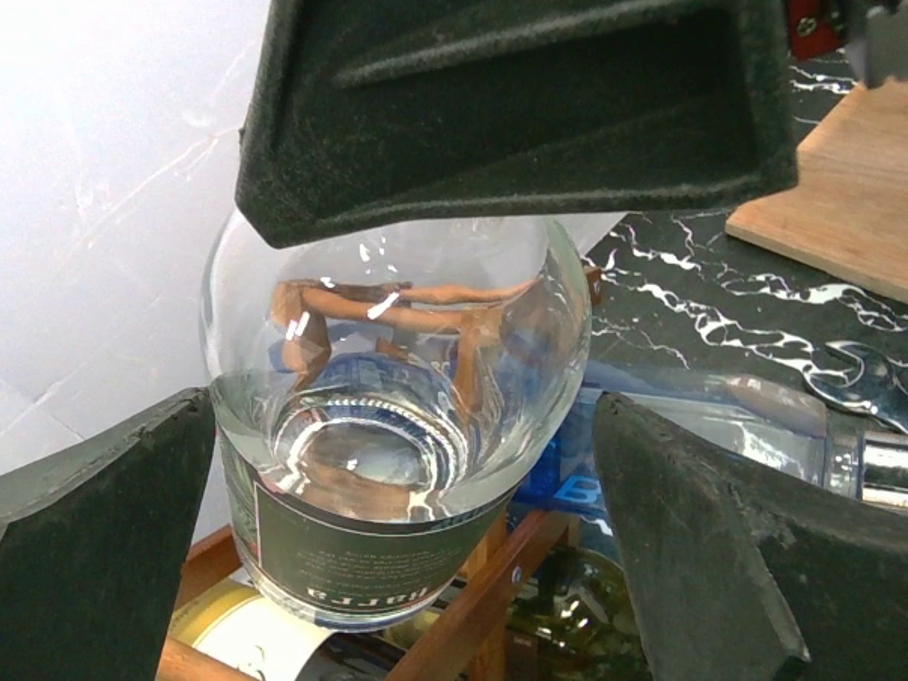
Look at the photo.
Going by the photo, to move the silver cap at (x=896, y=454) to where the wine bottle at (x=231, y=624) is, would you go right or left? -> Left.
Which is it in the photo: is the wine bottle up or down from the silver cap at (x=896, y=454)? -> Down.
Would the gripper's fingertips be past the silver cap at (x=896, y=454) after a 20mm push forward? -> No.
